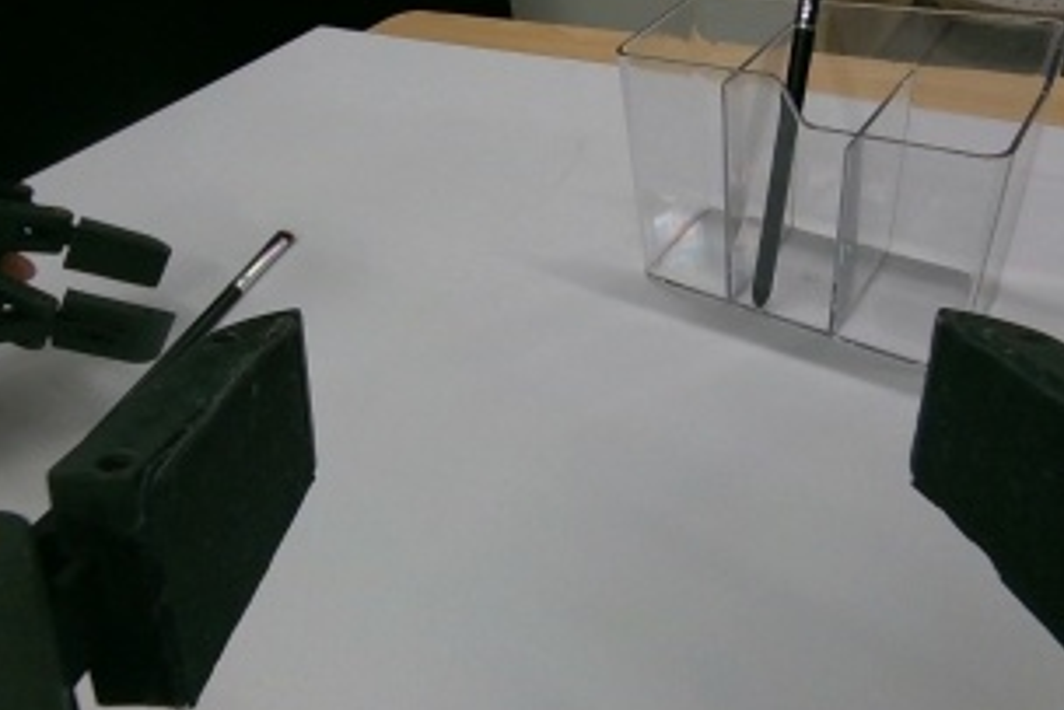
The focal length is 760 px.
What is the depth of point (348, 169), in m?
0.454
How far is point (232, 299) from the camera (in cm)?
36.6
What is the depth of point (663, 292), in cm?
31.8
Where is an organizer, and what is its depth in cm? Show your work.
Position in the image: (929, 78)
Endpoints: (821, 329), (846, 5)
Size in pixels = sqrt((846 - 821)**2 + (329 - 5)**2) = 325 px
True size ~ 11.5 cm
Distance from the camera = focal length * true size / size in pixels = 760 * 11.5 / 325 = 26.9 cm
